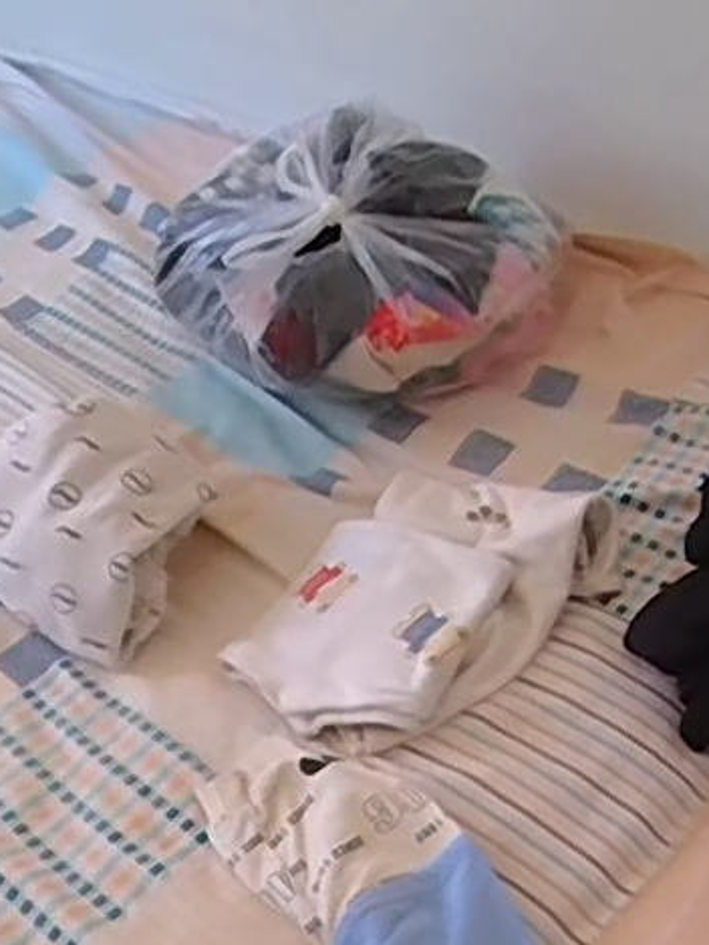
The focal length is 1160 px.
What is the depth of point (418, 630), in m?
0.68
